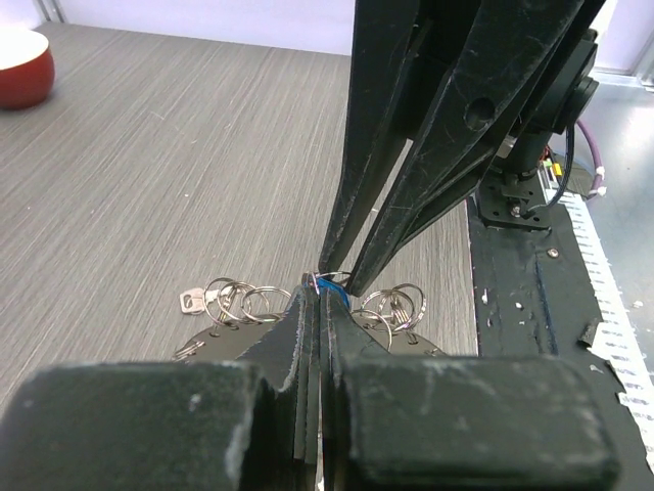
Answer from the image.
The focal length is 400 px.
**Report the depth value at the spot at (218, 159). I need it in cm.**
45.3 cm

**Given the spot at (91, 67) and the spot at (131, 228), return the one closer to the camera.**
the spot at (131, 228)

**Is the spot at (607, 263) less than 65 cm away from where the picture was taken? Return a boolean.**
true

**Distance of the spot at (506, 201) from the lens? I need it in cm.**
41.2 cm

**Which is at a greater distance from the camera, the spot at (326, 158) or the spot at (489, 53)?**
the spot at (326, 158)

